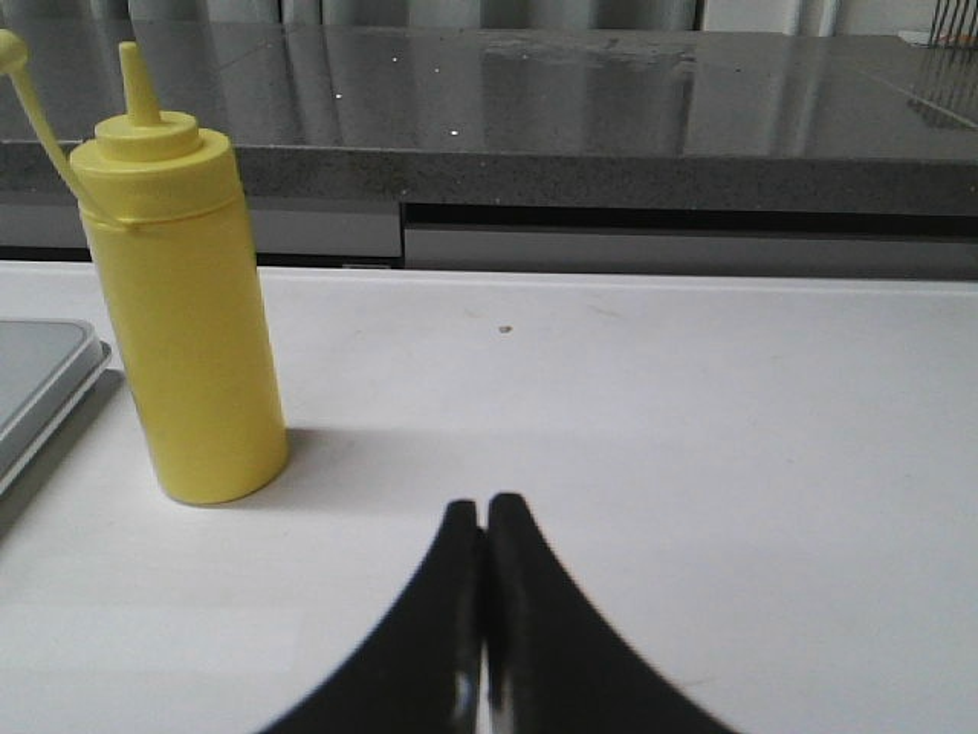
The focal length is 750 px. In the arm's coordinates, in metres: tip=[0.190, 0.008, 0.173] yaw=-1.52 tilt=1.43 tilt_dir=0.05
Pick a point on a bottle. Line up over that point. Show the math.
Bottle: at (155, 182)
Going straight down, the gripper lands: below the image
Error right in the image: about -0.124 m
Error up in the image: about 0.186 m
Image right, in the arm's axes = (cos(yaw), sin(yaw)) = (cos(-1.52), sin(-1.52)) = (0.051, -0.999)
Image up, in the arm's axes = (-sin(yaw), cos(yaw)) = (0.999, 0.051)
Move = error right * image right + error up * image up = -0.124 * (0.051, -0.999) + 0.186 * (0.999, 0.051) = (0.179, 0.133) m
Target = tip + move = (0.190, 0.008) + (0.179, 0.133) = (0.369, 0.141) m
Distance to move = sqrt(0.179^2 + 0.133^2) = 0.223 m
Lined up to begin with (within 0.02 m)? 0.223 >= 0.02, so no
